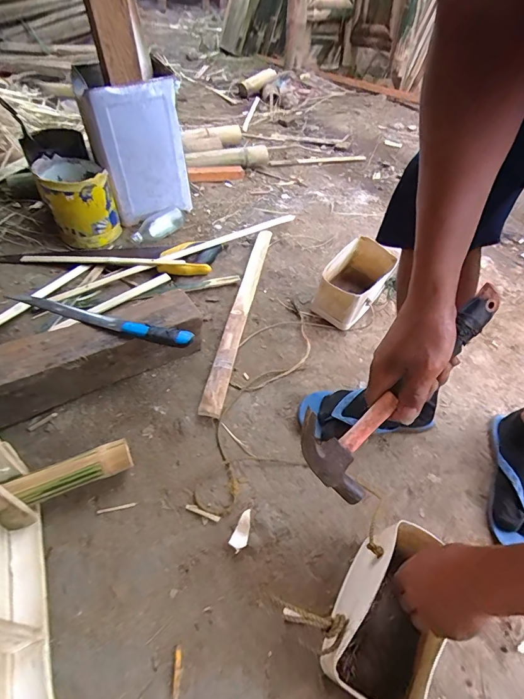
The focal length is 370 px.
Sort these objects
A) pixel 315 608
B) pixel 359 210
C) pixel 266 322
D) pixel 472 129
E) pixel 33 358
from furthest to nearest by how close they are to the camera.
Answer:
1. pixel 359 210
2. pixel 266 322
3. pixel 33 358
4. pixel 315 608
5. pixel 472 129

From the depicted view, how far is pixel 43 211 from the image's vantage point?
3.713 ft

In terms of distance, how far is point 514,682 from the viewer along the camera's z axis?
498mm

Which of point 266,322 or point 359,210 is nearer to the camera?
point 266,322

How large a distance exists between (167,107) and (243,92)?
67.70 inches

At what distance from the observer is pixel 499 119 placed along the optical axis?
31.6 cm

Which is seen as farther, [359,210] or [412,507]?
[359,210]

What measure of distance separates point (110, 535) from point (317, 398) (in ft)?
1.382

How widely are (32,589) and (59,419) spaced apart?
0.269 meters

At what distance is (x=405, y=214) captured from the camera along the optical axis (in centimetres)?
48.2

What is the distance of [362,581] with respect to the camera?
480mm

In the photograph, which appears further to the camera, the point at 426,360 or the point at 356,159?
the point at 356,159

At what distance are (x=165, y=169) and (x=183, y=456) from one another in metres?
0.835

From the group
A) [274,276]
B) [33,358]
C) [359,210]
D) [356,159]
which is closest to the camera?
[33,358]

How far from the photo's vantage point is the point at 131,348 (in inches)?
27.35

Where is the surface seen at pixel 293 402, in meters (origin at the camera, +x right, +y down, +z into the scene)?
(0.062, 0.104, 0.745)

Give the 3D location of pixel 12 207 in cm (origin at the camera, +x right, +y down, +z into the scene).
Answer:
(-75.3, -42.9, 113.3)

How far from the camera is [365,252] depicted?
0.920m

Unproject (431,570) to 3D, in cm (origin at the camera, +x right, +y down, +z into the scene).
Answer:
(17.7, 23.1, 39.1)

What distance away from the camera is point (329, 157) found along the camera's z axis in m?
1.646

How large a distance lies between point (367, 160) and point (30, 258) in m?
1.377

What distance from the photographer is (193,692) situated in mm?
475

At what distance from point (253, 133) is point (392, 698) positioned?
6.487 feet
